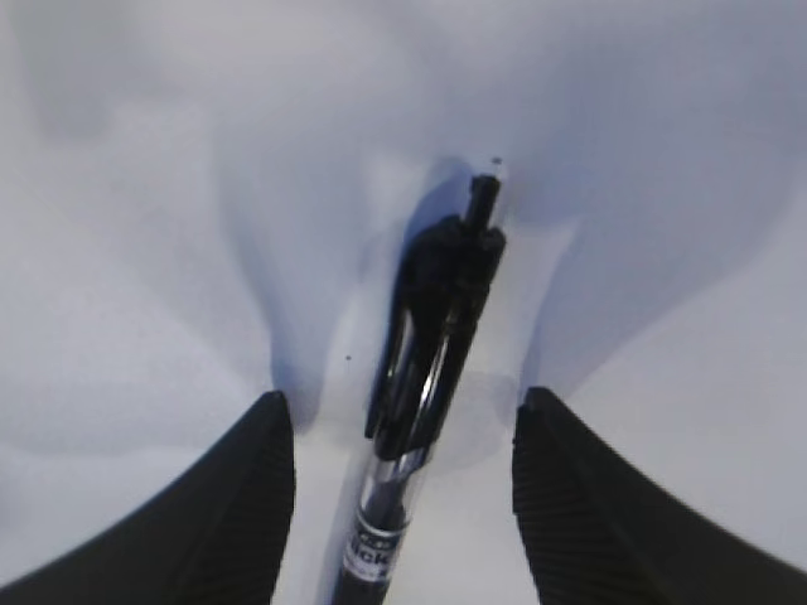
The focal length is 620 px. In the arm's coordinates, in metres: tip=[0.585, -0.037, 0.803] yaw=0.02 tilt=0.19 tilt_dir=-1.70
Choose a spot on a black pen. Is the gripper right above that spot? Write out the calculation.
Black pen: at (424, 378)
Spot straight below the gripper: (400, 407)
Offset right in the picture ≈ 0.004 m
Offset up in the picture ≈ 0.011 m
Picture right, in the arm's axes = (cos(yaw), sin(yaw)) = (cos(0.02), sin(0.02)) = (1.000, 0.020)
Picture up, in the arm's axes = (-sin(yaw), cos(yaw)) = (-0.020, 1.000)
Move = offset right · picture right + offset up · picture up = 0.004 · (1.000, 0.020) + 0.011 · (-0.020, 1.000) = (0.004, 0.011) m
Target = tip + move = (0.585, -0.037) + (0.004, 0.011) = (0.589, -0.026) m
Distance to move = √(0.004² + 0.011²) = 0.012 m
Lined up (within 0.02 m)? 0.012 < 0.02, so yes
